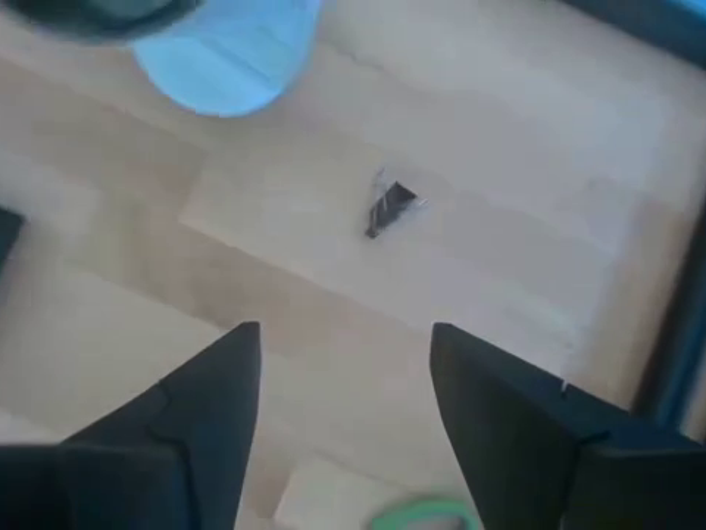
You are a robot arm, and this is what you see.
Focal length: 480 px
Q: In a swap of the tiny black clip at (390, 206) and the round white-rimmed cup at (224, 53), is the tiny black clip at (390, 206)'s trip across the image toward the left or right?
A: Left
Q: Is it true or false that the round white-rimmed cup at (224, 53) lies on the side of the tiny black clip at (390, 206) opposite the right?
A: True
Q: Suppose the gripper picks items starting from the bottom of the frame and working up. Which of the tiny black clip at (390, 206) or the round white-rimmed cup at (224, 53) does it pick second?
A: The round white-rimmed cup
